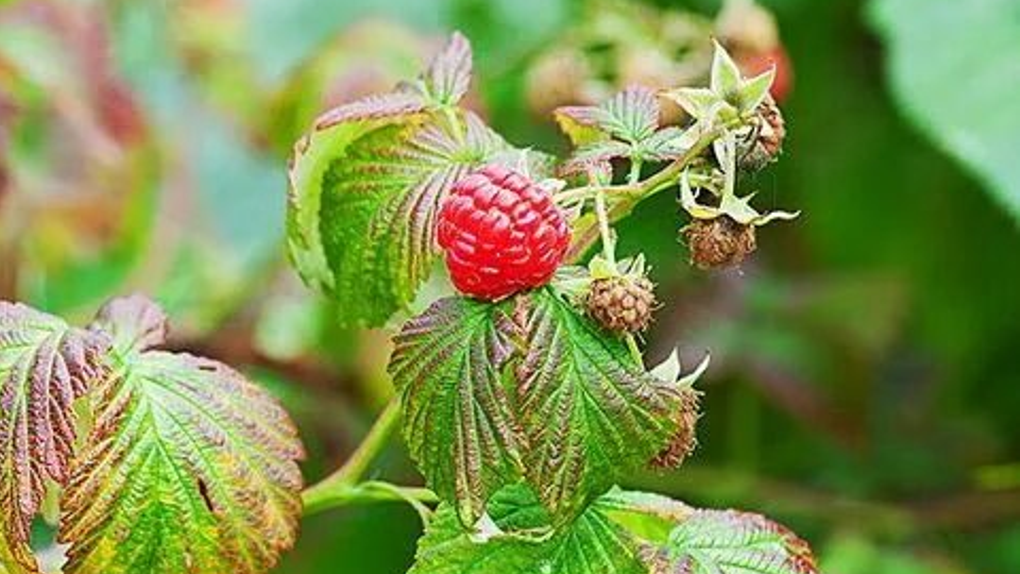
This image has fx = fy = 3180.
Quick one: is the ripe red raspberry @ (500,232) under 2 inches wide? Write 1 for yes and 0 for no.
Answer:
1
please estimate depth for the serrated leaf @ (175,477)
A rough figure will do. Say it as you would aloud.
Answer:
Eighteen inches.
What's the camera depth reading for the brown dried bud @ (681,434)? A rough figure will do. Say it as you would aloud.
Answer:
Eighteen inches.
